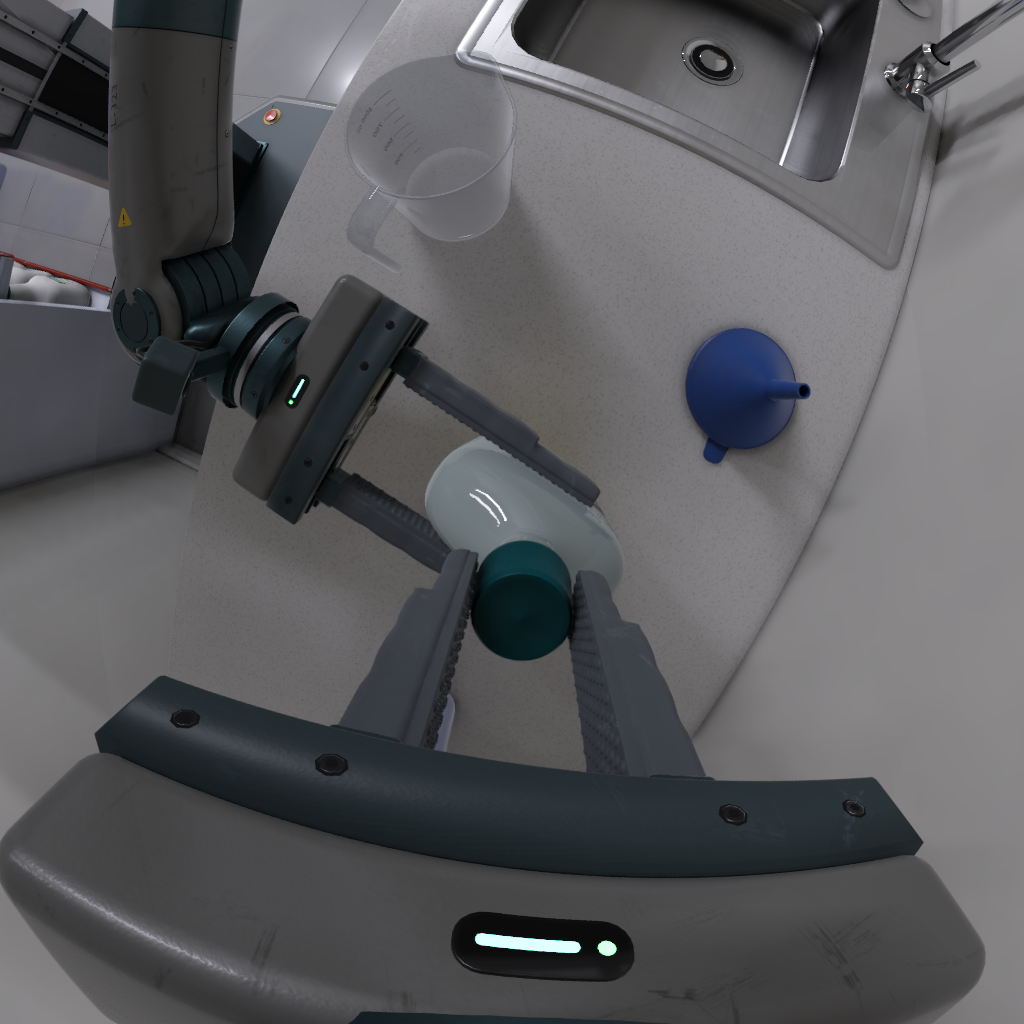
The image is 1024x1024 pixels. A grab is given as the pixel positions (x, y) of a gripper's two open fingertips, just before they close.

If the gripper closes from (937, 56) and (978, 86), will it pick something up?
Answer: Yes

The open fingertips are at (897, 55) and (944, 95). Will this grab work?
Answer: Yes

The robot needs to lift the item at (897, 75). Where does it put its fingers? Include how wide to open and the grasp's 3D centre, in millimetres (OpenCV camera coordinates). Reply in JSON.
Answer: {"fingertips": [[894, 56], [948, 98]], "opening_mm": 80, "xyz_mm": [451, -477, 314]}

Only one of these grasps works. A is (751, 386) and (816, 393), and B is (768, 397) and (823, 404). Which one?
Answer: A

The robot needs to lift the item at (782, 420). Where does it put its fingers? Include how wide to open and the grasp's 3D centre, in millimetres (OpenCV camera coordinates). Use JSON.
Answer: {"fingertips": [[791, 428], [792, 351]], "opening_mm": 61, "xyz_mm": [219, -96, 370]}

